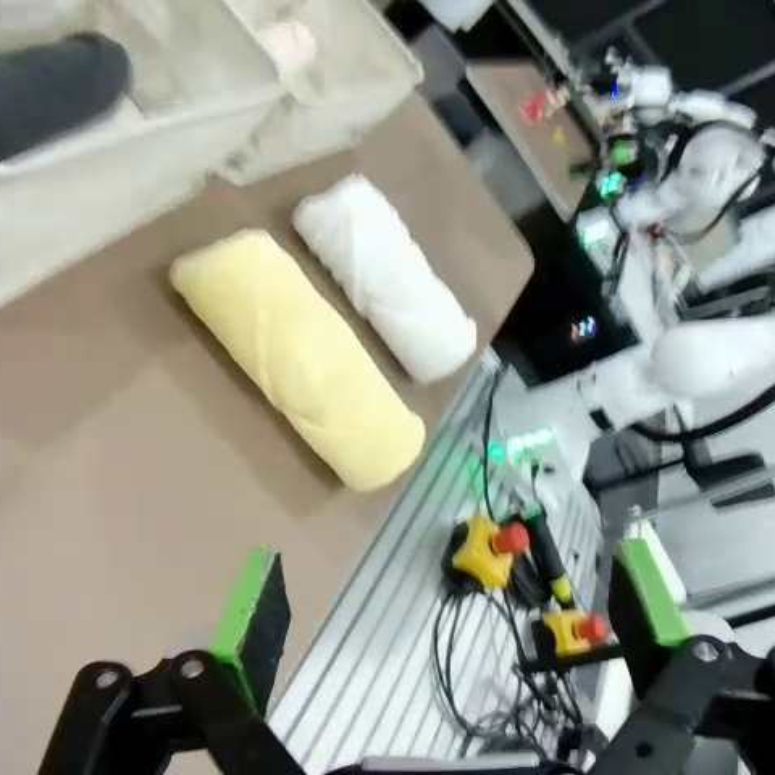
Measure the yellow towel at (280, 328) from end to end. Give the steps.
Real span ≈ 21.4 cm
Edge pixels: (210, 246), (401, 470)
Span in the image = sqrt((401 - 210)^2 + (470 - 246)^2) = 294 px
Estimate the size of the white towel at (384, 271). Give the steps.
Real span ≈ 20.6 cm
Edge pixels: (325, 193), (456, 367)
Span in the image = sqrt((456 - 325)^2 + (367 - 193)^2) = 218 px
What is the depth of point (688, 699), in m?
0.082
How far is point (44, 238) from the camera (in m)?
0.277
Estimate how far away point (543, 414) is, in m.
0.932
